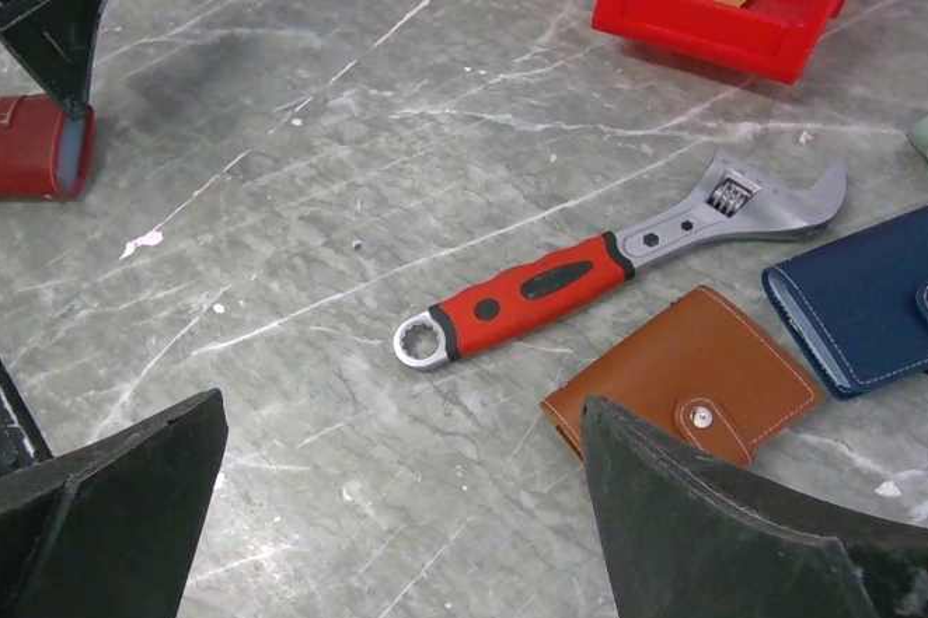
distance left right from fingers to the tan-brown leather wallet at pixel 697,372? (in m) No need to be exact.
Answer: Right by 0.14 meters.
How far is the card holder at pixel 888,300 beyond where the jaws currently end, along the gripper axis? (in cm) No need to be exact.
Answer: Approximately 11 centimeters.
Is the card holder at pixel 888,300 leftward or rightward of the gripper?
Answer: Right.
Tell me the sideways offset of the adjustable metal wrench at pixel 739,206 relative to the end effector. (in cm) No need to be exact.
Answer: Right by 17 centimeters.
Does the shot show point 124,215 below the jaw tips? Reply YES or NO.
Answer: NO.
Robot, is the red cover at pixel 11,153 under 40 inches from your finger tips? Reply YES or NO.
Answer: YES.
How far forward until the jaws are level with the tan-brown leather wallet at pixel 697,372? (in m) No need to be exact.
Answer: Approximately 0.09 meters.
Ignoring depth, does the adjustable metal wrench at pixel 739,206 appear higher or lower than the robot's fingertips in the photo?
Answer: Higher.
